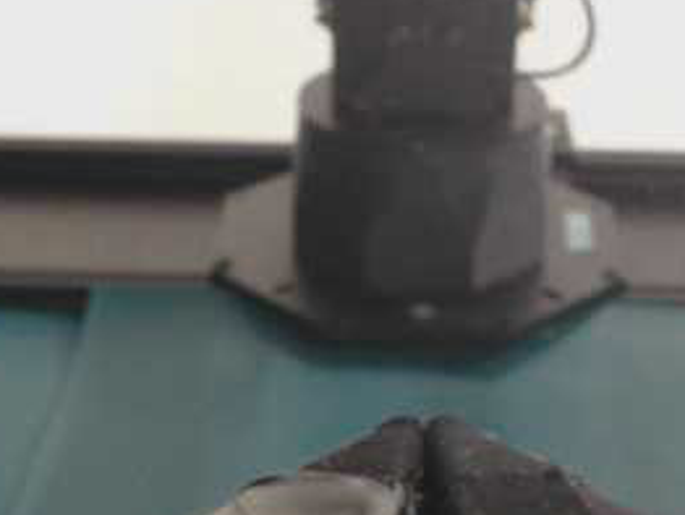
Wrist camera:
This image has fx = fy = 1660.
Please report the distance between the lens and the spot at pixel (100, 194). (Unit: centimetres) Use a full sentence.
In this image, the depth of the spot at pixel (100, 194) is roughly 88.8 cm.
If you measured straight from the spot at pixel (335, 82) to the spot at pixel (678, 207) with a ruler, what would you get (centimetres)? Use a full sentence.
Going straight from the spot at pixel (335, 82) to the spot at pixel (678, 207) covers 22.1 cm.
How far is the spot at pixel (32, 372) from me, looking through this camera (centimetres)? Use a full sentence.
The spot at pixel (32, 372) lies at roughly 73.1 cm from the camera.
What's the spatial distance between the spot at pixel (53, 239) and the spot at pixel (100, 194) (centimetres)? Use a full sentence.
The actual distance between the spot at pixel (53, 239) and the spot at pixel (100, 194) is close to 6.0 cm.
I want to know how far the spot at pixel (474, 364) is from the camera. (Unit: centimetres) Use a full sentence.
The spot at pixel (474, 364) is at a depth of 71.5 cm.
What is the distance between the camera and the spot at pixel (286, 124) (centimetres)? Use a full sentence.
The distance from the camera to the spot at pixel (286, 124) is 137.7 cm.
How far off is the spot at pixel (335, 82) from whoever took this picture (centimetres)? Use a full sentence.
In this image, the depth of the spot at pixel (335, 82) is roughly 74.8 cm.
